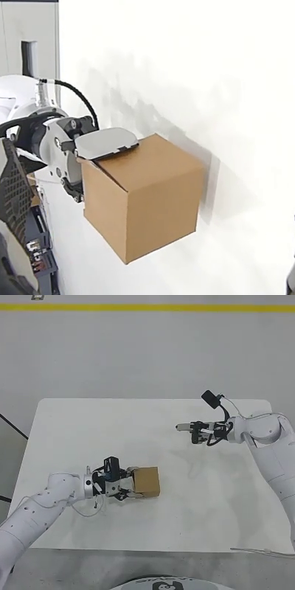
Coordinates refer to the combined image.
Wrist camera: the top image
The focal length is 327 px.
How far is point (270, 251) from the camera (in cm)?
27.7
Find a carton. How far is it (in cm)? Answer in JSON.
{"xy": [145, 196], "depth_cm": 27.1}
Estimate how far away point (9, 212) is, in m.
0.096
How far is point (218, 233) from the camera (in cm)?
33.5
